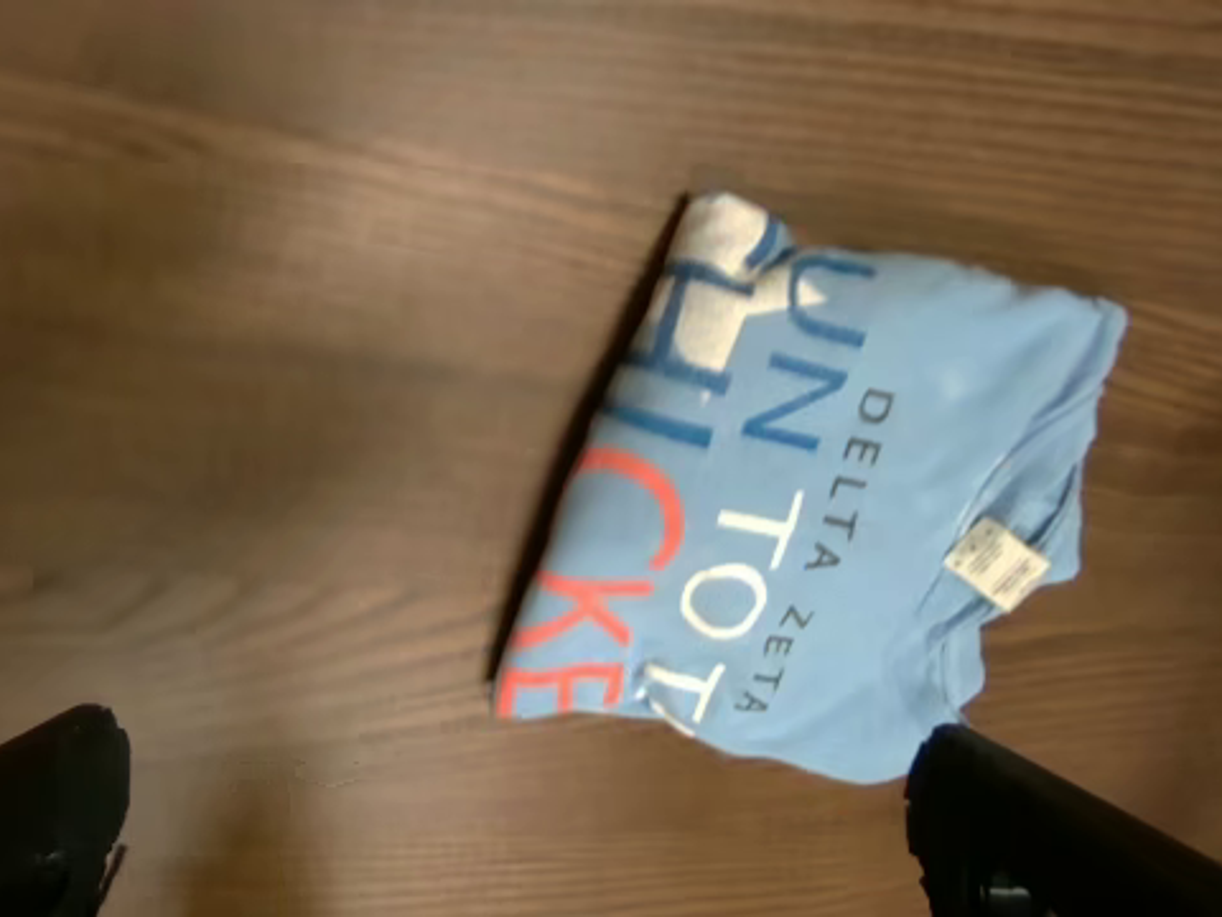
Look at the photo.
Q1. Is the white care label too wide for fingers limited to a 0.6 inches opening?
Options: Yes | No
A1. Yes

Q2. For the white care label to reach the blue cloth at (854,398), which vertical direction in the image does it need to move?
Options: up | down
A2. up

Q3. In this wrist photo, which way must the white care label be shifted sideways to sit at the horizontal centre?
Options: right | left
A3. left

